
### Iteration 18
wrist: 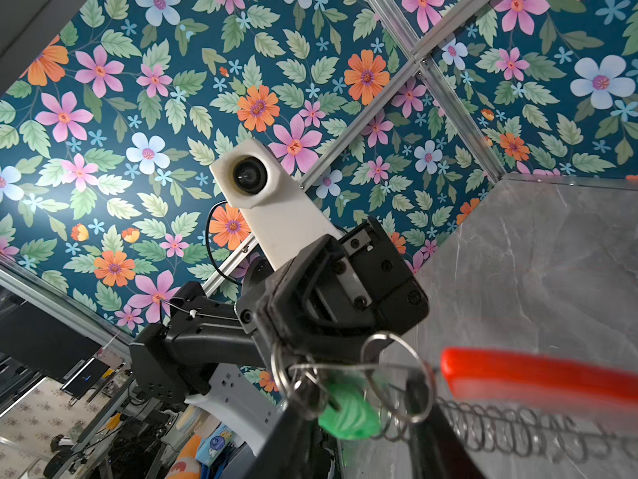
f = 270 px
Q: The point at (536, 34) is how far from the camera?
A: ~15.2 inches.

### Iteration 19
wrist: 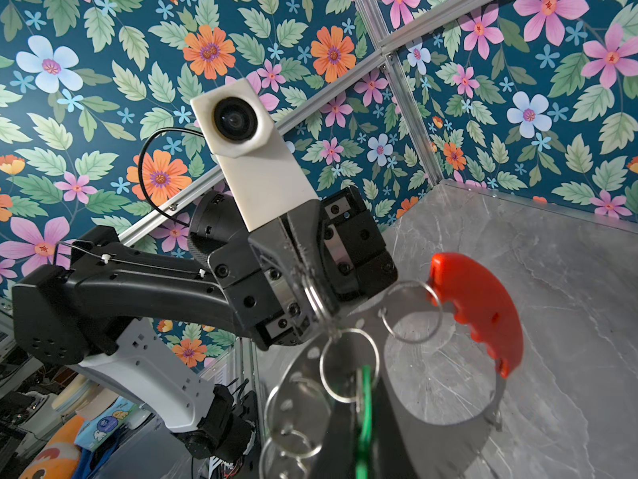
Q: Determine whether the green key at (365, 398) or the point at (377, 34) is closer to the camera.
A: The green key at (365, 398).
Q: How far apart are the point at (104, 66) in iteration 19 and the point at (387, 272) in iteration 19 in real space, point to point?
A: ~28.5 inches.
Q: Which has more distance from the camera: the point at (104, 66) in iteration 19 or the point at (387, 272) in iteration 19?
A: The point at (104, 66) in iteration 19.
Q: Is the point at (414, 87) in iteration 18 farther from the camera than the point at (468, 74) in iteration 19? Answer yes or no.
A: Yes.
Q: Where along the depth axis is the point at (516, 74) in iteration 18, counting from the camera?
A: ~18.4 inches.
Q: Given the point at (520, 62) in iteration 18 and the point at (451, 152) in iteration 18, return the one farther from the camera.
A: The point at (451, 152) in iteration 18.
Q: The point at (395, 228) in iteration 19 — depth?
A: ~30.6 inches.
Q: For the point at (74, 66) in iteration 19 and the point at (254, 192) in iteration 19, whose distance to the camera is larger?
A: The point at (74, 66) in iteration 19.
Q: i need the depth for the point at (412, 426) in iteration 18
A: ~2.7 inches.
